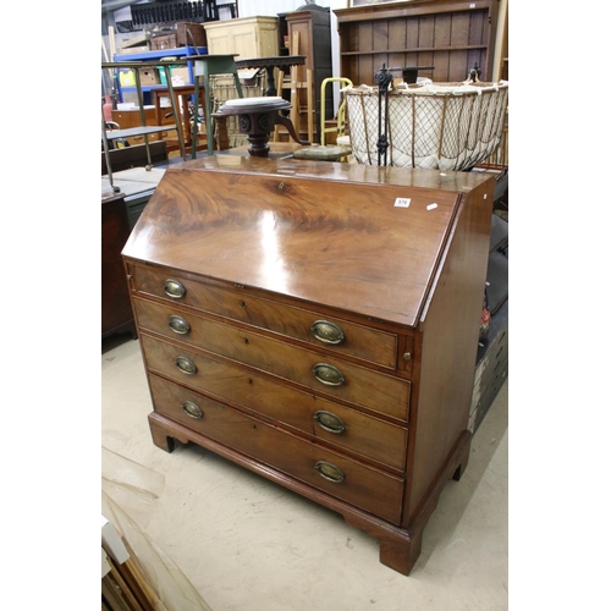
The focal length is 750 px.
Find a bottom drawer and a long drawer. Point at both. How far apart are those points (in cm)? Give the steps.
Bottom drawer: at (281, 451), depth ≈ 236.8 cm
Long drawer: at (280, 359), depth ≈ 219.8 cm
Offset in the image plane ≈ 30.1 cm
Depth offset = 236.8 − 219.8 = 17.0 cm
Distance = √(offset in the image plane² + depth offset²) = √(30.1² + 17.0²) = 34.6 cm
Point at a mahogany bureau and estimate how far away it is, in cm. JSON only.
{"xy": [317, 328], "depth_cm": 204.8}
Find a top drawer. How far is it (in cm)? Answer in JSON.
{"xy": [271, 315], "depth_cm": 214.3}
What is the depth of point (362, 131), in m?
2.558
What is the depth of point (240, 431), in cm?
247.1
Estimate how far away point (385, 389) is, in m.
2.006
